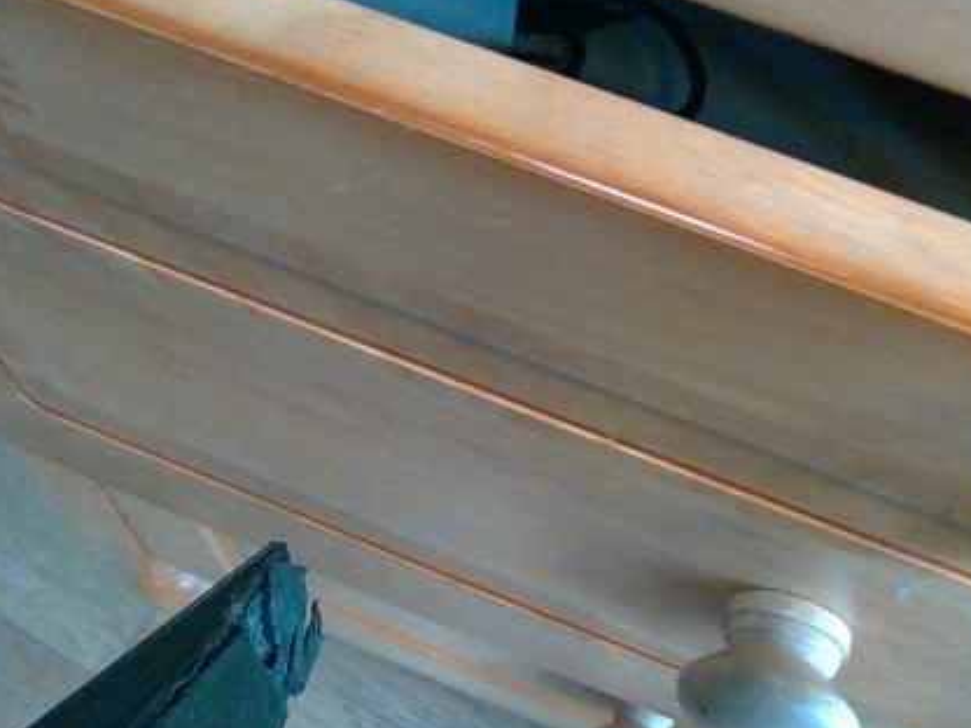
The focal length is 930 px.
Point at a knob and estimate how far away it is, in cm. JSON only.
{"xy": [759, 696], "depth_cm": 11.4}
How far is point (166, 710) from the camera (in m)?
0.07
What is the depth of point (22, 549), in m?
0.46
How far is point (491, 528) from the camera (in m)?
0.14
